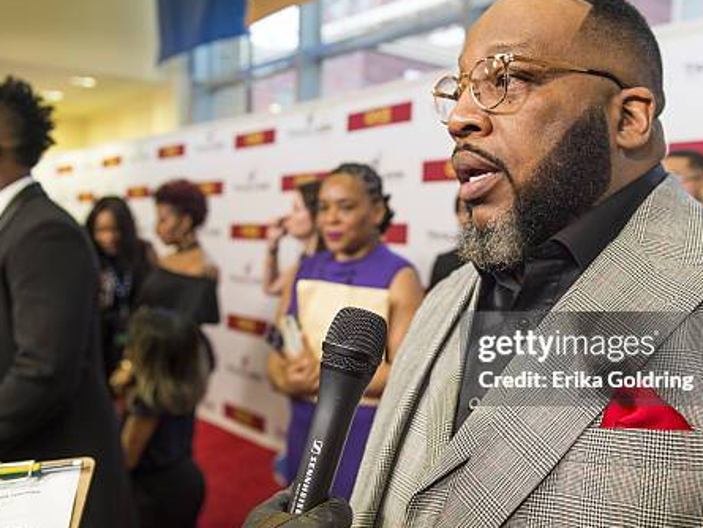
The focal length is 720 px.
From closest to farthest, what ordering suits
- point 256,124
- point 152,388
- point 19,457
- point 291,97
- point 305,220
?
point 19,457 < point 152,388 < point 305,220 < point 256,124 < point 291,97

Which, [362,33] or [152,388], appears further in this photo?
[362,33]

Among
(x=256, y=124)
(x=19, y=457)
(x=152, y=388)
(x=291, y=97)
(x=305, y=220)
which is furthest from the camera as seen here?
(x=291, y=97)

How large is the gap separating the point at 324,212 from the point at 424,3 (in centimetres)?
242

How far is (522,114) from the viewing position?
96cm

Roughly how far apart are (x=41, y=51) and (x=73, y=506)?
5761mm

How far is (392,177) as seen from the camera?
346 centimetres

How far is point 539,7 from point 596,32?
85 mm

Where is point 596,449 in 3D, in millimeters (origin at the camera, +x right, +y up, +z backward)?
(269, -204, -783)

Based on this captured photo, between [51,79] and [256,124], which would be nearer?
[256,124]

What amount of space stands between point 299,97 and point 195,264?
7.18 feet

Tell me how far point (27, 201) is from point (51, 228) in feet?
0.50

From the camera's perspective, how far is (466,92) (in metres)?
1.01

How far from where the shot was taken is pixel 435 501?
0.86 metres

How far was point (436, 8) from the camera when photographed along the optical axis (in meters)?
4.28

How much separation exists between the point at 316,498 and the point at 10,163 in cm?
156

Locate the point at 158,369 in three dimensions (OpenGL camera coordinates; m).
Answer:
(-0.59, -0.32, -2.22)

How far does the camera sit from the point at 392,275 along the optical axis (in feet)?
7.56

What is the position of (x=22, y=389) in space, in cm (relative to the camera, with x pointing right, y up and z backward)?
(-75, -28, -166)

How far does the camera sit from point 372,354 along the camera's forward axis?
829 mm

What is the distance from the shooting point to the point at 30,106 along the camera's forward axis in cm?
204

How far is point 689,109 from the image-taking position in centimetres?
233

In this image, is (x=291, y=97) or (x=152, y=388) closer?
(x=152, y=388)
